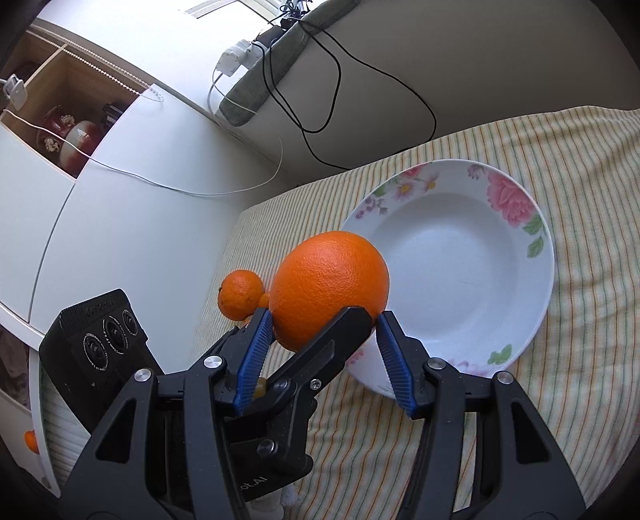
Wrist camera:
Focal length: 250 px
The big orange @ <332, 280> appears at a camera distance of 112 mm.
As the crow flies, the point at <500, 259> to the flowered plate @ <460, 256> is 33 mm.
How much farther the flowered plate @ <460, 256> is than the point at <500, 259> from the camera: 29 mm.
Relative to the camera, the point at <265, 266> sits at a depth of 365 mm.
